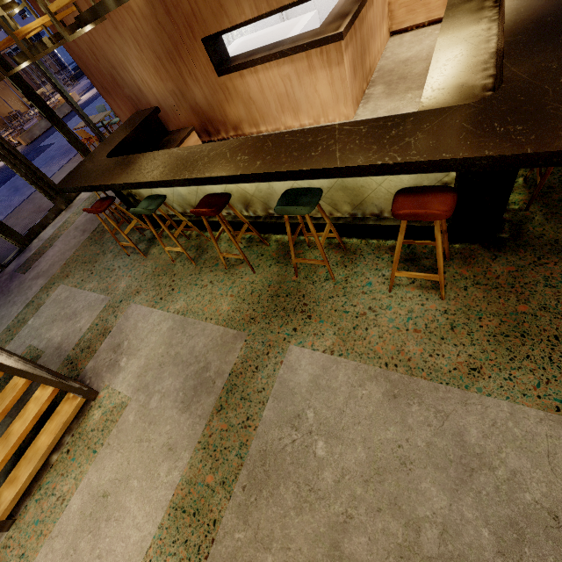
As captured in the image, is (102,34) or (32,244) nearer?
(102,34)

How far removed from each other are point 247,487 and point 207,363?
117cm

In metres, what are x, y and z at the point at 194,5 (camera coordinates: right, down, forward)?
(-1.29, -4.10, 4.19)

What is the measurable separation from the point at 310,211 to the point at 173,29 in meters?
4.62

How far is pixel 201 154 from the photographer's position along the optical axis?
9.93 ft

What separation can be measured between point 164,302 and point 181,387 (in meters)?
1.26

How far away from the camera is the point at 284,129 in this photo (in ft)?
17.5

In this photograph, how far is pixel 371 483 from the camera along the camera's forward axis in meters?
1.91

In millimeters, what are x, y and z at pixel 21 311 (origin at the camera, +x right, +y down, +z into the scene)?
(-4451, 520, 4820)

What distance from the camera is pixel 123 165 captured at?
3674mm

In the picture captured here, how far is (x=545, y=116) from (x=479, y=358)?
1615 mm

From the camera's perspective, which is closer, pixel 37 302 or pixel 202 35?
pixel 202 35

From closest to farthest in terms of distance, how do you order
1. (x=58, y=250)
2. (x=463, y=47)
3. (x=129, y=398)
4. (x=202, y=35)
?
(x=129, y=398) → (x=463, y=47) → (x=202, y=35) → (x=58, y=250)

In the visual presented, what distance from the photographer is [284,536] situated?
191cm

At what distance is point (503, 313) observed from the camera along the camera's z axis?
2.23 m

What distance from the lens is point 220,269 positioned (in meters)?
3.68

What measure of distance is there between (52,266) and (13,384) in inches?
123

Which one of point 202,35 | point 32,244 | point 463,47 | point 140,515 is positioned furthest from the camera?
point 32,244

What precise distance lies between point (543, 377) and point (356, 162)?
1964mm

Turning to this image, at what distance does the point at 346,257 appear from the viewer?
308 centimetres

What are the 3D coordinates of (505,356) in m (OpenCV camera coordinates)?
(1.64, 0.55, 2.06)

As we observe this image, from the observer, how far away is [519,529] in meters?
1.57

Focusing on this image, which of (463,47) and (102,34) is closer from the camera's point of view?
(463,47)
